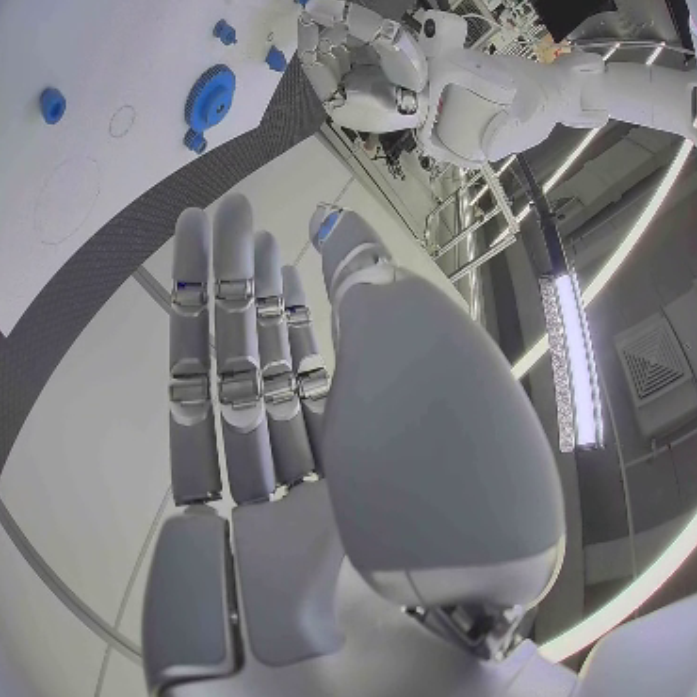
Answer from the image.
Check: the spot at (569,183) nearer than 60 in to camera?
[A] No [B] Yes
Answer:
A
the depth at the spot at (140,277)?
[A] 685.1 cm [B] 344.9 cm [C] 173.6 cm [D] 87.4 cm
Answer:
D
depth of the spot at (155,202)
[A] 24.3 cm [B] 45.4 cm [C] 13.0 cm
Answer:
A
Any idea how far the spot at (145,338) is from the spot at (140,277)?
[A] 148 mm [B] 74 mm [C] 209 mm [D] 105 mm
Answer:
C
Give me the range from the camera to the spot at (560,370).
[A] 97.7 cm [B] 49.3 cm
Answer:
B
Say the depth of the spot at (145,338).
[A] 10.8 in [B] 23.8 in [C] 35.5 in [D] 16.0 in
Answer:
C
